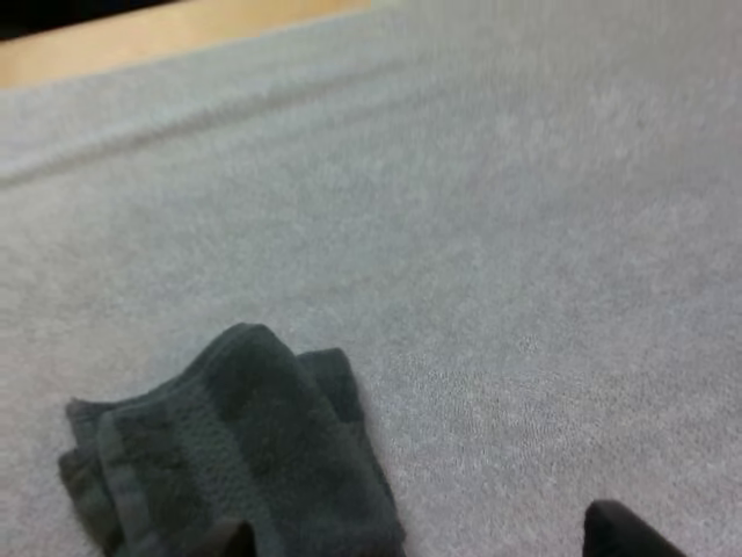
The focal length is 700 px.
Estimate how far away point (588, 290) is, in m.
0.435
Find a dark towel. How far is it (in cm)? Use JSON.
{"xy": [233, 458], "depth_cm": 37.9}
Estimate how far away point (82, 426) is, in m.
0.397
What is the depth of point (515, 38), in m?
0.512
